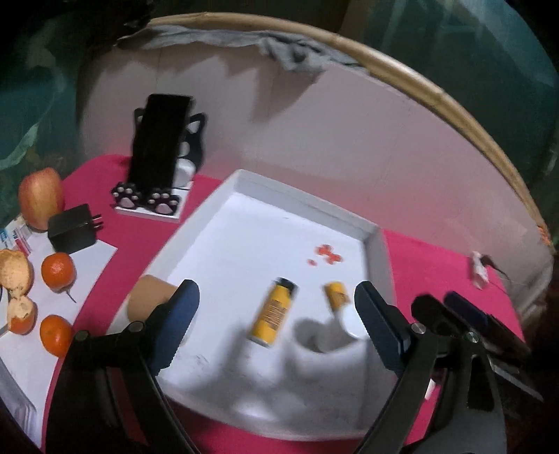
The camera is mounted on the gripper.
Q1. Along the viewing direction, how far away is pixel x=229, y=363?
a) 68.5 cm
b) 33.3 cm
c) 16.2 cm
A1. c

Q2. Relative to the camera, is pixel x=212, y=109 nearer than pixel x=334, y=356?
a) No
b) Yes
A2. a

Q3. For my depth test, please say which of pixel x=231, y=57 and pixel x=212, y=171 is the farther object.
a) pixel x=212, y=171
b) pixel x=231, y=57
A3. a

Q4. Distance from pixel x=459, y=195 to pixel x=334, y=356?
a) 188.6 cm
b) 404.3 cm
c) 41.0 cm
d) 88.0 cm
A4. c

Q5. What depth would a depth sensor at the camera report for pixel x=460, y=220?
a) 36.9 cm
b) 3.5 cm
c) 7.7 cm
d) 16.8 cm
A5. a

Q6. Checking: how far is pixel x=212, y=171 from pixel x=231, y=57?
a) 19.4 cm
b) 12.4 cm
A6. a

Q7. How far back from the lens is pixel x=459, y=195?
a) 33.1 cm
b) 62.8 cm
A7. a

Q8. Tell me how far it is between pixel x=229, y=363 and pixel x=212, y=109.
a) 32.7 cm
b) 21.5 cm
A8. a

